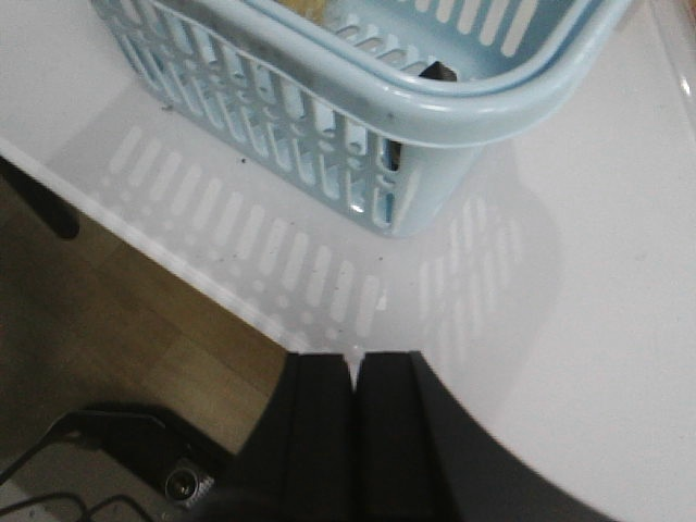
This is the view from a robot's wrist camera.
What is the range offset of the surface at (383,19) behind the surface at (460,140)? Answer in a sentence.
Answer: Compared with the surface at (460,140), the surface at (383,19) is farther from the lens by 241 mm.
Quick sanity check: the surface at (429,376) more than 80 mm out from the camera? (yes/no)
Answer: yes
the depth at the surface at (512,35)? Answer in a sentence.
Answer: Relative to the camera, the surface at (512,35) sits at a depth of 388 mm.
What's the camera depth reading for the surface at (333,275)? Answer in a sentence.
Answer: In this image, the depth of the surface at (333,275) is roughly 362 mm.
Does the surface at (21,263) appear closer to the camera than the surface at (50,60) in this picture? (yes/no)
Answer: no
